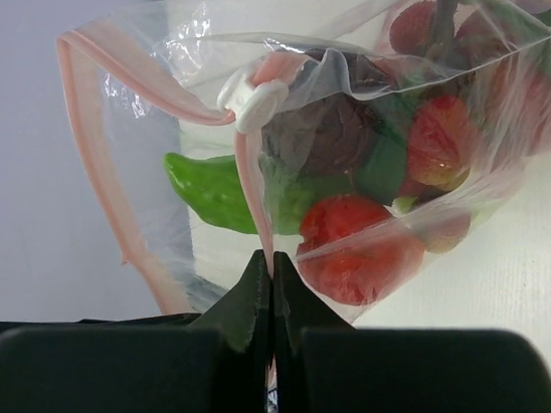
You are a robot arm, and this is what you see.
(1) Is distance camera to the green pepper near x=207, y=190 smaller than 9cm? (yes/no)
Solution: no
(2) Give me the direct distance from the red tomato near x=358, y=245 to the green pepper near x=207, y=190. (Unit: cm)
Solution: 8.2cm
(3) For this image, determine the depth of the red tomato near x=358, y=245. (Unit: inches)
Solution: 7.6in
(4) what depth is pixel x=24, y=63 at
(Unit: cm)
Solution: 62.6cm
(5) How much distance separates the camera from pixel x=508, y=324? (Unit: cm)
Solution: 32.8cm
